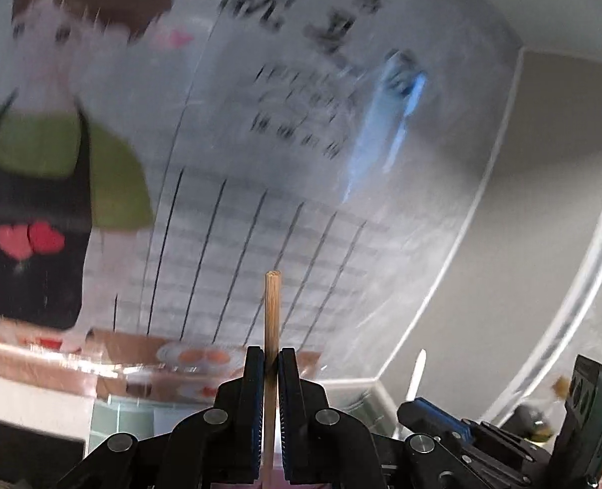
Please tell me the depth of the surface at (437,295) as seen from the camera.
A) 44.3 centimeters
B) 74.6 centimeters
A) 44.3 centimeters
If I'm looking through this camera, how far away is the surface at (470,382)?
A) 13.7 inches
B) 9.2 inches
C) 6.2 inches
A) 13.7 inches
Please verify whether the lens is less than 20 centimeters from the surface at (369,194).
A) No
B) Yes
A) No
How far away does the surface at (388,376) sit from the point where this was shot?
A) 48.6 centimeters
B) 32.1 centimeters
A) 48.6 centimeters
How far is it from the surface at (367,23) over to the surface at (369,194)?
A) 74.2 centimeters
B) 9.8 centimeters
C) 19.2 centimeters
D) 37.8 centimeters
C) 19.2 centimeters
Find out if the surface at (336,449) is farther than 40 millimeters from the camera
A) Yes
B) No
A) Yes
